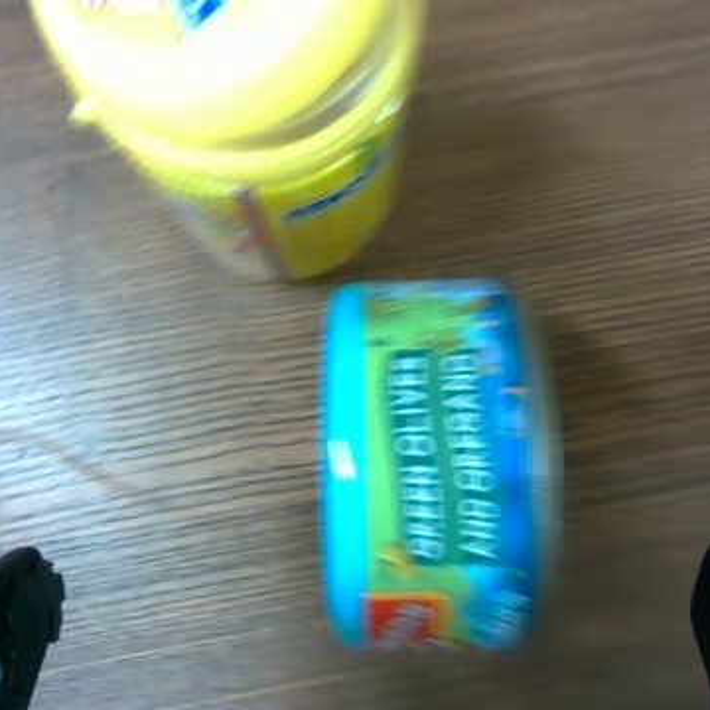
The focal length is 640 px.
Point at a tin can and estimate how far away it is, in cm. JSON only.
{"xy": [442, 460], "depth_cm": 10.1}
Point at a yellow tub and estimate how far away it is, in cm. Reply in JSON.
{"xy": [245, 91], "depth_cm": 8.6}
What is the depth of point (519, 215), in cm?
18.2
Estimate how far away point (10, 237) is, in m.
0.178
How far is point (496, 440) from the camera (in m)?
0.101
